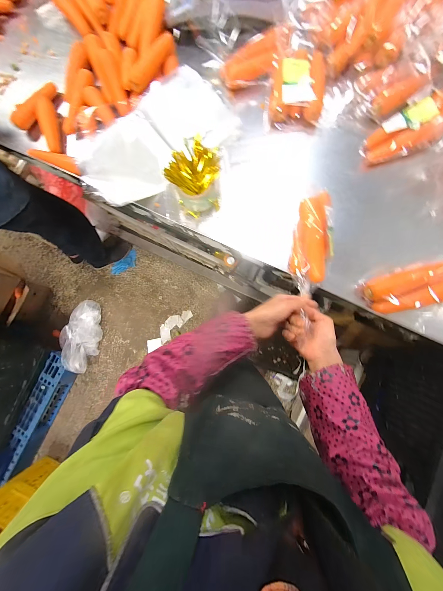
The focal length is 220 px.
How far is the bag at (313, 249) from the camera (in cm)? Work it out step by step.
Edges: (321, 191), (304, 295)
Actual size ≈ 21.6 cm
Apparent size = √((321 - 304)² + (295 - 191)²) = 105 px
Distance from the camera = focal length · actual size / apparent size = 220 · 21.6 / 105 = 45.3 cm
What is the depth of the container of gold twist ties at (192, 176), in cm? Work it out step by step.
Edges: (196, 136), (196, 218)
Actual size ≈ 19.3 cm
Apparent size = 218 - 136 = 82 px
Distance from the camera = focal length · actual size / apparent size = 220 · 19.3 / 82 = 51.8 cm
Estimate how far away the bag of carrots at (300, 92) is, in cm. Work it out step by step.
Edges: (302, 50), (302, 124)
Actual size ≈ 18.0 cm
Apparent size = 124 - 50 = 74 px
Distance from the camera = focal length · actual size / apparent size = 220 · 18.0 / 74 = 53.5 cm
